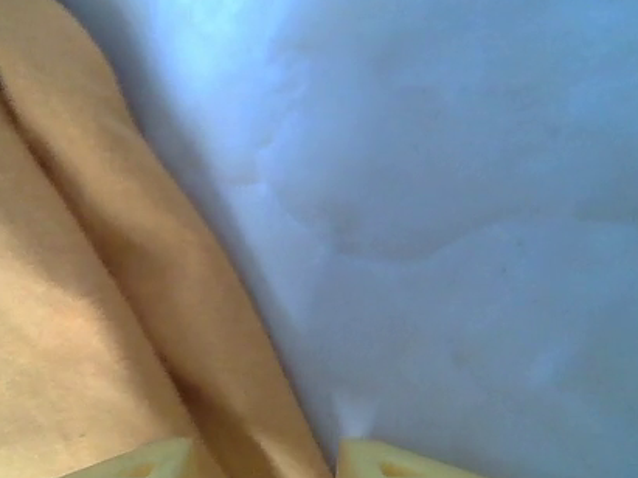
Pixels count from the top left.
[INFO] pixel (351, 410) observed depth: 99 mm.
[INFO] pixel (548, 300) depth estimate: 81 mm.
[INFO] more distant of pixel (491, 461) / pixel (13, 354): Pixel (13, 354).
